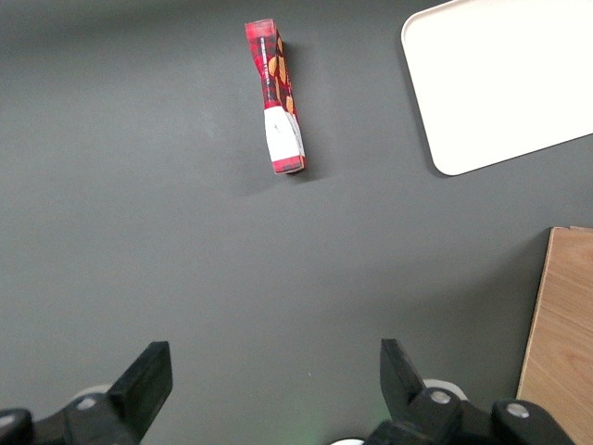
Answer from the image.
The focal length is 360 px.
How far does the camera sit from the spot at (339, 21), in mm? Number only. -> 585
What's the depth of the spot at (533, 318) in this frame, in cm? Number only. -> 63.2
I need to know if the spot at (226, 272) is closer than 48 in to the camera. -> Yep
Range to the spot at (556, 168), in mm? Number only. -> 598
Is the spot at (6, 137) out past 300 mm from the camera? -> Yep
